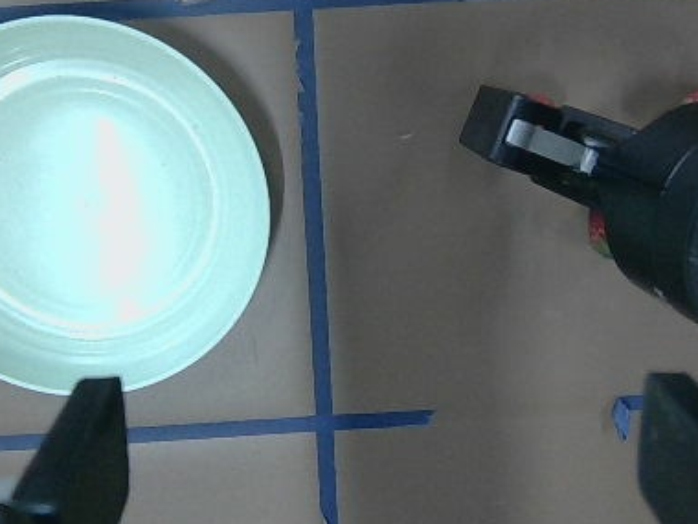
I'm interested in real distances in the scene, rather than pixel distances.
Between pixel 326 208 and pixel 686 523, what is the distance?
13.36 inches

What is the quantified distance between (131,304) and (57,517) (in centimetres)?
36.0

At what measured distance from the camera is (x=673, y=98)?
17.76 inches

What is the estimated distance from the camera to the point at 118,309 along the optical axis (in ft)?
1.52

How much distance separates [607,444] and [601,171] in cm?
24.7

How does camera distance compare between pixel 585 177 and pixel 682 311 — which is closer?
pixel 682 311

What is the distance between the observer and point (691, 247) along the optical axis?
0.26 m

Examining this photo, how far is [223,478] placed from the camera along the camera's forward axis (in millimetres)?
508

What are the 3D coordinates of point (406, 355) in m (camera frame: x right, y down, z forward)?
(0.032, 0.052, 0.490)

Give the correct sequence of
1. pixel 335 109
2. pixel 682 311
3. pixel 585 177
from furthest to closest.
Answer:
1. pixel 335 109
2. pixel 585 177
3. pixel 682 311

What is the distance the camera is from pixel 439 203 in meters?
0.46

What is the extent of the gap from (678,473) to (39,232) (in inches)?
15.03

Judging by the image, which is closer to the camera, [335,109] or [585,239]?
[335,109]

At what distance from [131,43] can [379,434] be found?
0.26m

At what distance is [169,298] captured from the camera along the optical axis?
0.46 meters

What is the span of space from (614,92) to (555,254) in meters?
0.09

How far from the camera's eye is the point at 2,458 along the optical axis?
49.5 centimetres

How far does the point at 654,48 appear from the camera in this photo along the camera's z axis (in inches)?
17.40

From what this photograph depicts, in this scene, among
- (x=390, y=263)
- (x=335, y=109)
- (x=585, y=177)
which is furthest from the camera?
(x=390, y=263)

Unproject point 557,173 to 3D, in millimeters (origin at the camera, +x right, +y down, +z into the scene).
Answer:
(84, -36, 349)

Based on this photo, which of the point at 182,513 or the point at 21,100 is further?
the point at 182,513

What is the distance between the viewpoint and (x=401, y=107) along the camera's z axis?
1.455 feet

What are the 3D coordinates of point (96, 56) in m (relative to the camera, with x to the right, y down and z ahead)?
(-0.125, -0.102, 0.415)
